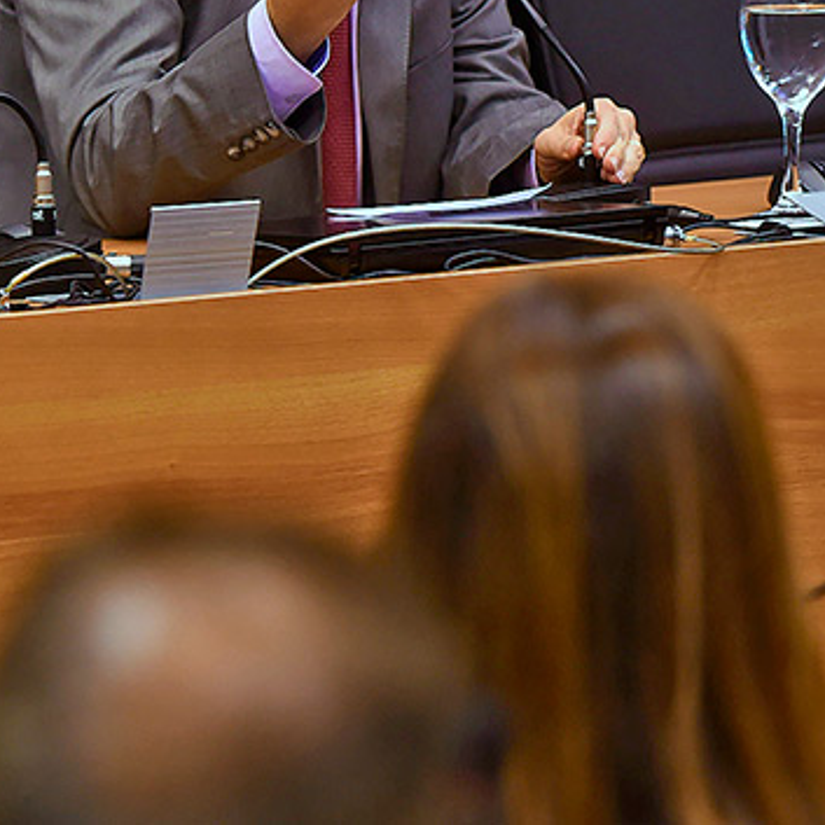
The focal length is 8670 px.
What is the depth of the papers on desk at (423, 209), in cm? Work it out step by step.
Opposite edges: (327, 220), (538, 198)
Physical size ~ 15.2 cm
Size in pixels = sqrt((538 - 327)**2 + (220 - 198)**2) = 212 px
Depth = focal length * physical size / size in pixels = 8670 * 15.2 / 212 = 621.6 cm
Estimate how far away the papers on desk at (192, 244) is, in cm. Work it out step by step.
Opposite edges: (145, 250), (254, 250)
Physical size ~ 7.5 cm
Size in pixels = 254 - 145 = 109 px
Depth = focal length * physical size / size in pixels = 8670 * 7.5 / 109 = 596.6 cm
